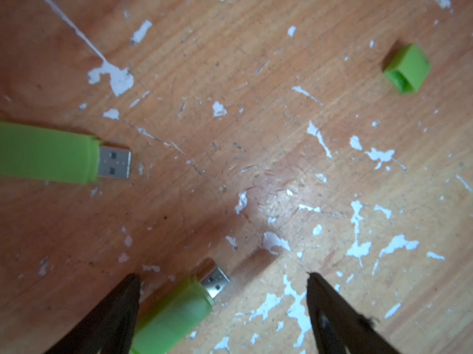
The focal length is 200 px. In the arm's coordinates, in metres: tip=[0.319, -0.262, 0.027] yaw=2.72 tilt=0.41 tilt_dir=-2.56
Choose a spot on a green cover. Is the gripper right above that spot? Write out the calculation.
Green cover: at (173, 317)
Spot straight below the gripper: (220, 274)
Gap right in the picture ≈ -0.023 m
Gap up in the picture ≈ -0.014 m
Picture right, in the arm's axes = (cos(yaw), sin(yaw)) = (cos(2.72), sin(2.72)) = (-0.912, 0.409)
Picture up, in the arm's axes = (-sin(yaw), cos(yaw)) = (-0.409, -0.912)
Move = gap right * picture right + gap up * picture up = -0.023 * (-0.912, 0.409) + (-0.014) * (-0.409, -0.912) = (0.027, 0.003) m
Target = tip + move = (0.319, -0.262) + (0.027, 0.003) = (0.346, -0.259) m
Length of the move = sqrt(0.027^2 + 0.003^2) = 0.027 m
Lined up (within 0.02 m)? 0.027 >= 0.02, so no
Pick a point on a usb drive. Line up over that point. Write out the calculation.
Usb drive: at (2, 148)
Spot straight below the gripper: (220, 274)
Gap right in the picture ≈ -0.079 m
Gap up in the picture ≈ 0.061 m
Picture right, in the arm's axes = (cos(yaw), sin(yaw)) = (cos(2.72), sin(2.72)) = (-0.912, 0.409)
Picture up, in the arm's axes = (-sin(yaw), cos(yaw)) = (-0.409, -0.912)
Move = gap right * picture right + gap up * picture up = -0.079 * (-0.912, 0.409) + 0.061 * (-0.409, -0.912) = (0.047, -0.088) m
Target = tip + move = (0.319, -0.262) + (0.047, -0.088) = (0.366, -0.350) m
Length of the move = sqrt(0.047^2 + (-0.088)^2) = 0.100 m
Already lined up (within 0.02 m)? 0.100 >= 0.02, so no
